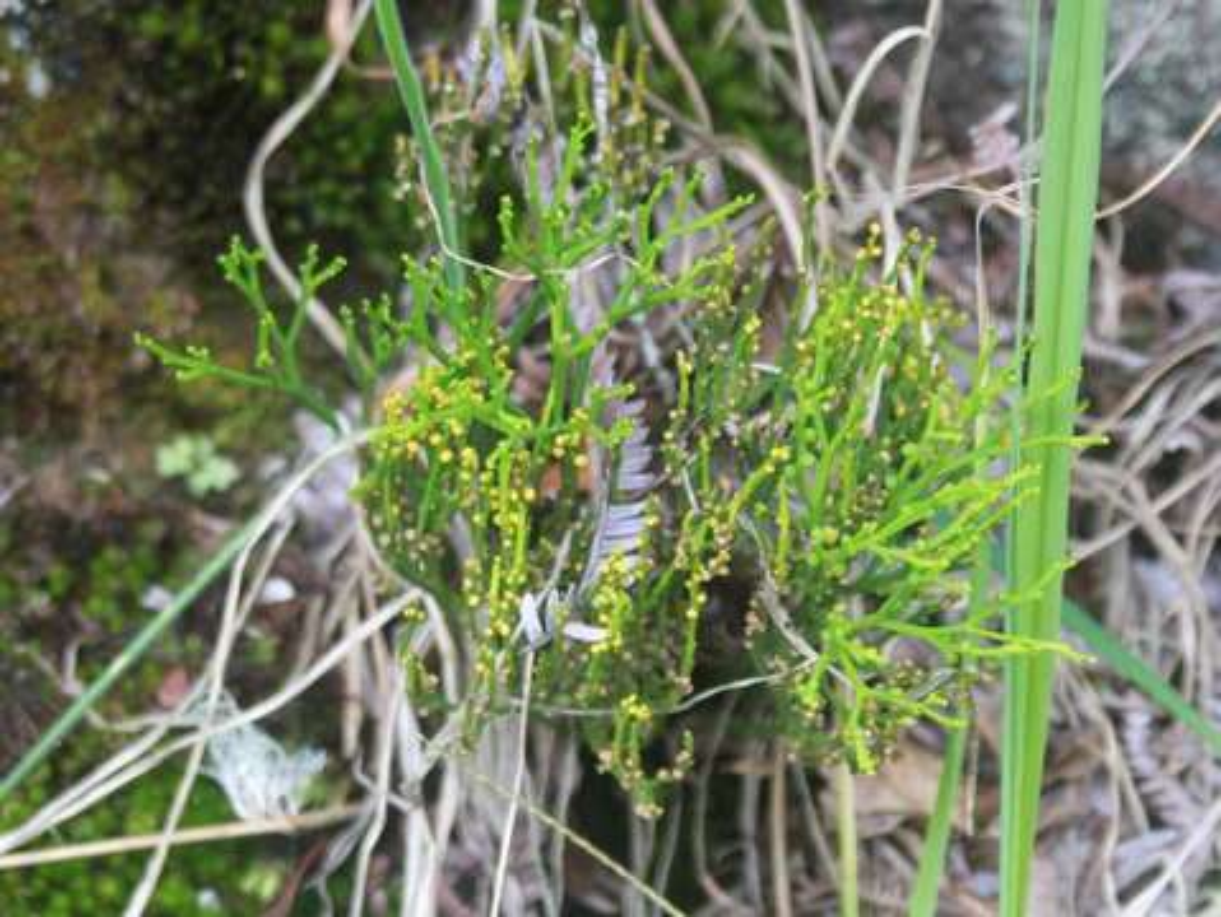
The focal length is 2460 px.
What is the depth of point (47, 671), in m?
0.504
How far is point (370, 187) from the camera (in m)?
0.524
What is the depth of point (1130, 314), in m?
0.550
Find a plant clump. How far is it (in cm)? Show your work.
Location: (666, 462)
Endpoints: (238, 248), (1010, 653)
Size in the image = √((1010 - 238)² + (653 - 248)²) = 872 px
Physical size ≈ 16.0 cm
Distance from the camera = focal length · physical size / size in the image = 2460 · 16.0 / 872 = 45.1 cm
